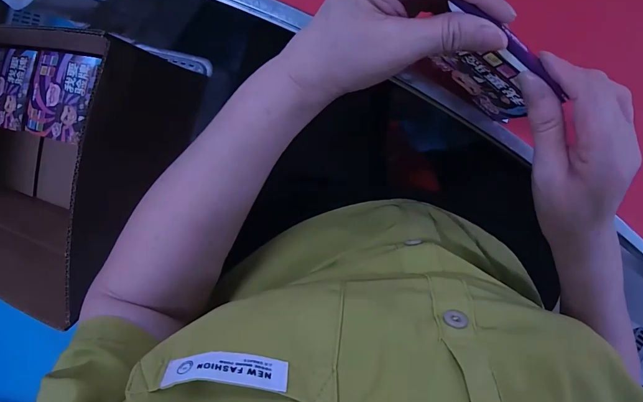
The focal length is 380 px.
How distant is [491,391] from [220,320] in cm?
12.6

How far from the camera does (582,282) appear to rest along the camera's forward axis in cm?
20.0

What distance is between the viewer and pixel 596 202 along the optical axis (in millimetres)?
160

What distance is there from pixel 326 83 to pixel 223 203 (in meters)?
0.093

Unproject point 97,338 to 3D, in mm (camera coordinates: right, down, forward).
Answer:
(-138, 75, 190)

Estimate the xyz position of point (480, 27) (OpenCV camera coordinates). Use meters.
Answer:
(0.074, -0.088, 0.163)

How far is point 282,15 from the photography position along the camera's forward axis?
25.6 centimetres

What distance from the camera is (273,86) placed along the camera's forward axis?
20.3cm

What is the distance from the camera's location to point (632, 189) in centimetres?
31.2

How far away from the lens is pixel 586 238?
0.179 metres

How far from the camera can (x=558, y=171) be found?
0.570ft

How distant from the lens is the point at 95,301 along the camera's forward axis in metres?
0.224

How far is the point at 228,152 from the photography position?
21.5 centimetres

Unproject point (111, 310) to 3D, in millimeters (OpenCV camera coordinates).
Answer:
(-139, 65, 216)
